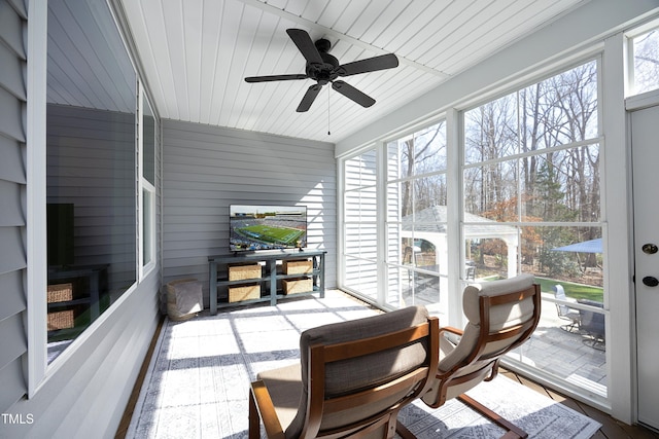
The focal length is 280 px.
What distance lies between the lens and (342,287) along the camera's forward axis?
5.19 metres

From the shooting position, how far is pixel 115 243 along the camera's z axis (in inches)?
65.6

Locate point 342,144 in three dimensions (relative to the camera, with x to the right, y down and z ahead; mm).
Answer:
(234, -1369, 5039)

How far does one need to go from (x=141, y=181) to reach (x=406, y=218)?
9.95 ft

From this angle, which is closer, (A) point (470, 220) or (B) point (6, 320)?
(B) point (6, 320)

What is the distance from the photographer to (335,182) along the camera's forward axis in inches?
209

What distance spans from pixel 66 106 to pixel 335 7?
5.66 ft

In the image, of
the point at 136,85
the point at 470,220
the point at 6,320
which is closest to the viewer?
the point at 6,320

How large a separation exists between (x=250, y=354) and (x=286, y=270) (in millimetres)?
1762

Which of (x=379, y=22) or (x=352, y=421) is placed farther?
(x=379, y=22)

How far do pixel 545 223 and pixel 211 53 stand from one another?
10.5 ft

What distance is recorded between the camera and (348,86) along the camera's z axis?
2.29m

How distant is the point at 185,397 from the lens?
6.79ft

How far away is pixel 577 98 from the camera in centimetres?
210

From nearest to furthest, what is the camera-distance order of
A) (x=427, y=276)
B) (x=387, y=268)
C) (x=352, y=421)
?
1. (x=352, y=421)
2. (x=427, y=276)
3. (x=387, y=268)

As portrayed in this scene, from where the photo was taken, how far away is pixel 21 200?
83cm

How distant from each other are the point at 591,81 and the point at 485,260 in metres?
1.62

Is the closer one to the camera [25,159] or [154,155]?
[25,159]

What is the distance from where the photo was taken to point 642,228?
1779 millimetres

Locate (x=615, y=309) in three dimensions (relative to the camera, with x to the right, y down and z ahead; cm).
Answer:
(191, 61, 185)

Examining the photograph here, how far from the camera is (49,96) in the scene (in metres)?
0.96

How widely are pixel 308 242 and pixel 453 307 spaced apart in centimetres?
275

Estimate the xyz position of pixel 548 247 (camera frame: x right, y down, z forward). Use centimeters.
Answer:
(177, 22, 224)
